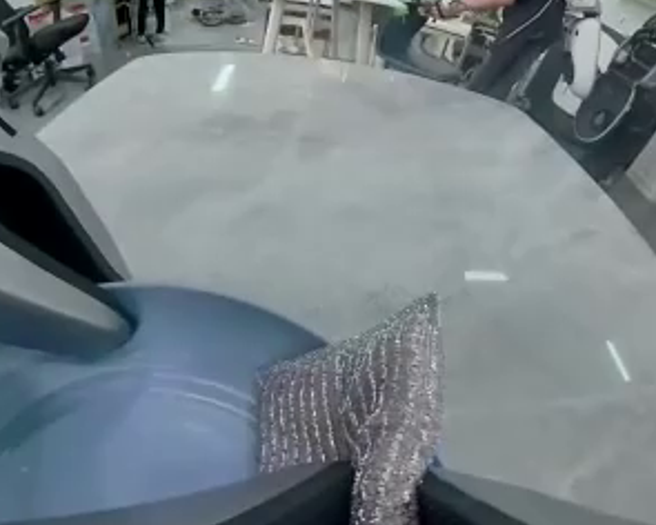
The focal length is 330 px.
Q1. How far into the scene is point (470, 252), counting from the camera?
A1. Roughly 23.6 cm.

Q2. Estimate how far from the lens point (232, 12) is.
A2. Roughly 352.2 cm.

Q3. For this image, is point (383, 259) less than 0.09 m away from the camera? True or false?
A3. False.

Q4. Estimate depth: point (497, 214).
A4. Roughly 27.6 cm.

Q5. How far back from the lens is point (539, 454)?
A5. Roughly 13.7 cm.

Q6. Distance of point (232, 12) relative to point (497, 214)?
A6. Roughly 452.4 cm.

